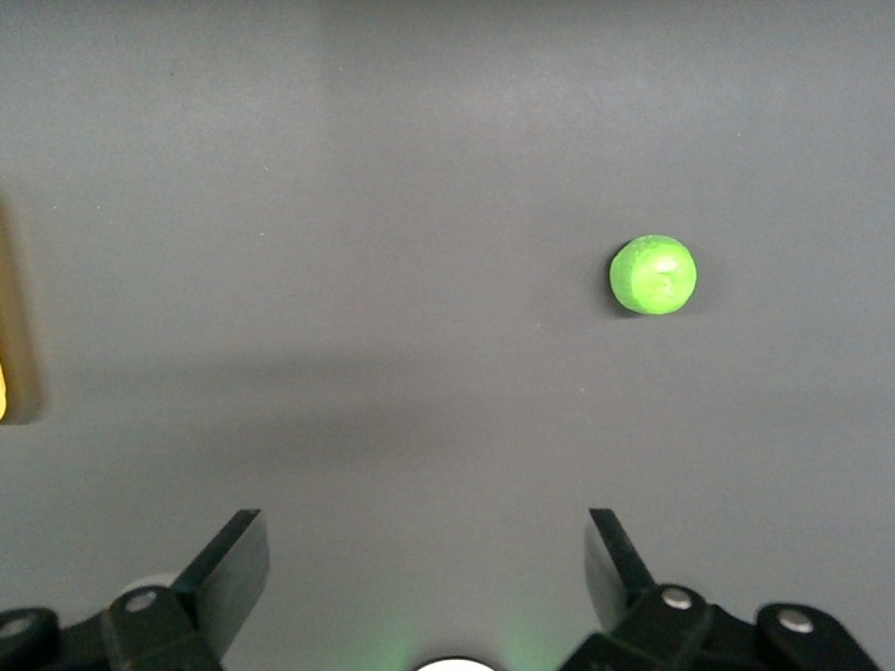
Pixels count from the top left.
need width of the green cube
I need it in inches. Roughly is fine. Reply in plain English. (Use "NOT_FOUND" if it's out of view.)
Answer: NOT_FOUND
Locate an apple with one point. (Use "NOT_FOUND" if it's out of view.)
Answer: 653,274
